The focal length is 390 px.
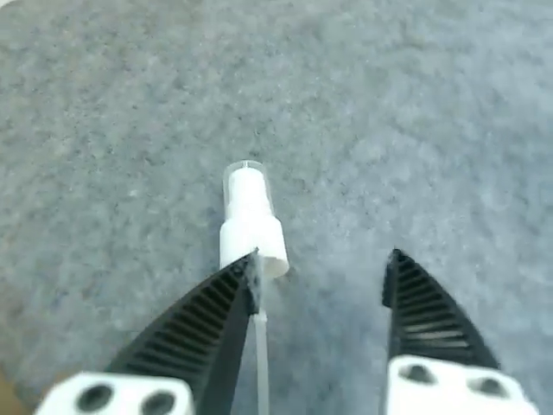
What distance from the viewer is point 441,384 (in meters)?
0.07

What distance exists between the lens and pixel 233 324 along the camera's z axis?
0.11 metres

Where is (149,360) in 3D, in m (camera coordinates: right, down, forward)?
(-0.029, 0.035, 0.090)

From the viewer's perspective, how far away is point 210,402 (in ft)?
0.28

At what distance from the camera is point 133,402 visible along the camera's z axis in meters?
0.07

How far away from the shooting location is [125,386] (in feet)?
0.25

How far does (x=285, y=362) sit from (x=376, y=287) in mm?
43

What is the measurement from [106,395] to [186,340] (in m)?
0.02

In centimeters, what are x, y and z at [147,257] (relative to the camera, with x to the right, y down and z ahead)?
(-5.2, 2.0, 15.8)

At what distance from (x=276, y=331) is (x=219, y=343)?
4.8 centimetres

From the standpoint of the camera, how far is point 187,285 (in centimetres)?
15.0

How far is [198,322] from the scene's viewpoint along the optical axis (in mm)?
102

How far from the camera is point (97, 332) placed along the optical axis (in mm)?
146

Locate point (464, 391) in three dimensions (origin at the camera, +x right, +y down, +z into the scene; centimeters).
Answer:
(3.6, 3.5, 7.4)

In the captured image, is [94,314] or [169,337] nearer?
[169,337]

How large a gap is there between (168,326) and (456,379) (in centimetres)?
6.6

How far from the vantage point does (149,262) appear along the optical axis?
0.515 feet

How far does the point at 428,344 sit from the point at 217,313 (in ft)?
0.17

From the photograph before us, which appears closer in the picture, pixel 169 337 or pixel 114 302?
pixel 169 337
